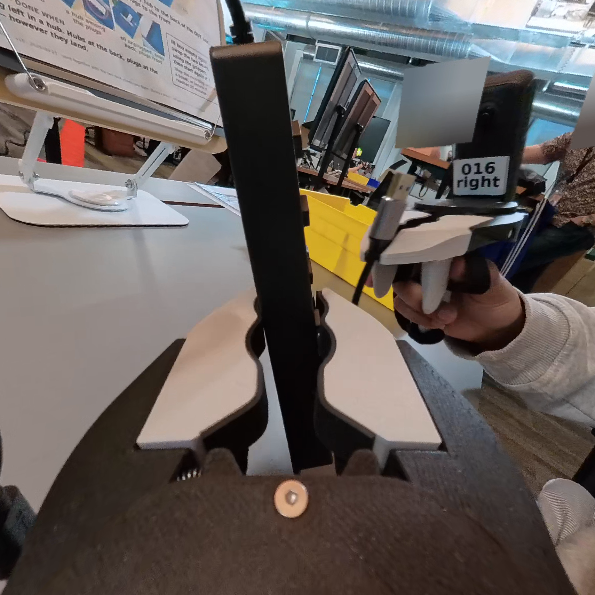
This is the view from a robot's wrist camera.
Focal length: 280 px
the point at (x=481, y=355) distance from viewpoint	10.9 inches
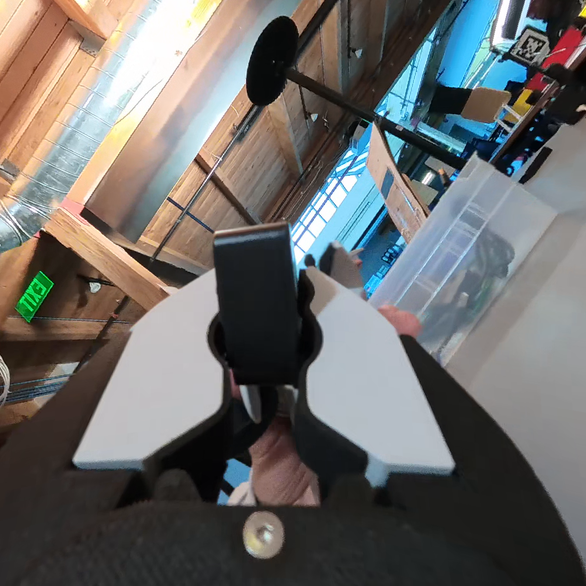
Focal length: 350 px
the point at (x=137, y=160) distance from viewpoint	98.2 inches
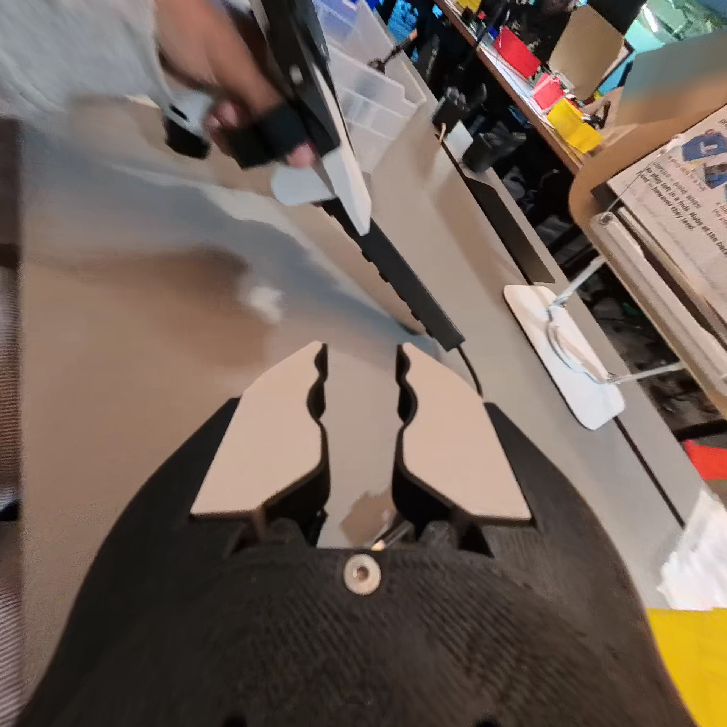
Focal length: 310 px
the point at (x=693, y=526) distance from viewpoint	16.0 inches
